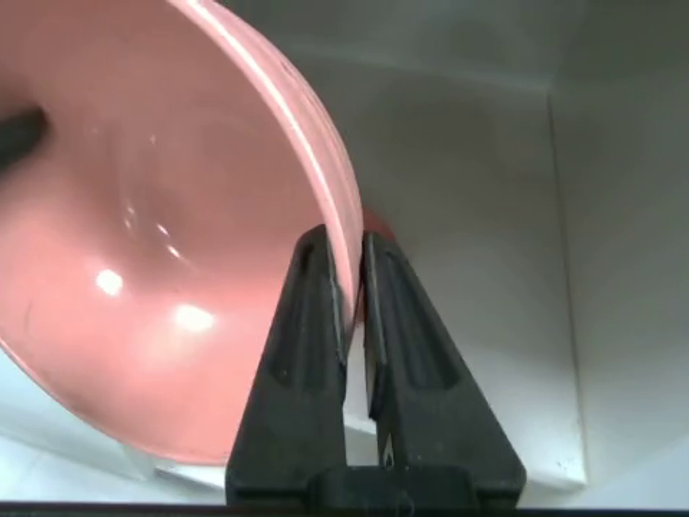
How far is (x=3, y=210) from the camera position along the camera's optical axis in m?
0.153

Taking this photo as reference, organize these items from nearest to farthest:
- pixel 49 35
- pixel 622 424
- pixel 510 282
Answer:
pixel 49 35, pixel 622 424, pixel 510 282

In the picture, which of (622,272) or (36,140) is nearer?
(36,140)

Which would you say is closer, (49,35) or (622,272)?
(49,35)

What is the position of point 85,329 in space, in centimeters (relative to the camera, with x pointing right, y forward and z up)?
(-9.6, 16.8, -2.6)

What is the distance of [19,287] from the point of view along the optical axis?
159 millimetres

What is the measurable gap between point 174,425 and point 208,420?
0.041 ft

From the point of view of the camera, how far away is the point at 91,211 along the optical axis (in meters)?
0.167

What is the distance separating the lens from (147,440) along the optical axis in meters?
0.152

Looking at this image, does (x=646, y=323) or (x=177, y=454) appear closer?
(x=177, y=454)

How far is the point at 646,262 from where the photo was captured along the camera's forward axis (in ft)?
1.107

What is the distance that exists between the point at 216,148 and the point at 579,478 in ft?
1.062

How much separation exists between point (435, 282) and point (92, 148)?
0.311 m

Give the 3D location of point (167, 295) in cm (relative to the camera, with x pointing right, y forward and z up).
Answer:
(-6.8, 17.7, -1.4)

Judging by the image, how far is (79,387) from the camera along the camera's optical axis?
0.160 meters

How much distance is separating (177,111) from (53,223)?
0.066 metres

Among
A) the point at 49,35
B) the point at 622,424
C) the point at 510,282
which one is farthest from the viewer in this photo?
the point at 510,282

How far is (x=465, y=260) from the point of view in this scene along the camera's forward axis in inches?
17.10

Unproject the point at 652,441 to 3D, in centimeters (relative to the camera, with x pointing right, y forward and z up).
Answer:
(17.7, 28.2, -10.6)

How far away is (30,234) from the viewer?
160 millimetres

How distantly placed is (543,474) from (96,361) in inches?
11.55

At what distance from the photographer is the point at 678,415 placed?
26.7 cm

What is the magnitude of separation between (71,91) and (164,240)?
0.058 meters
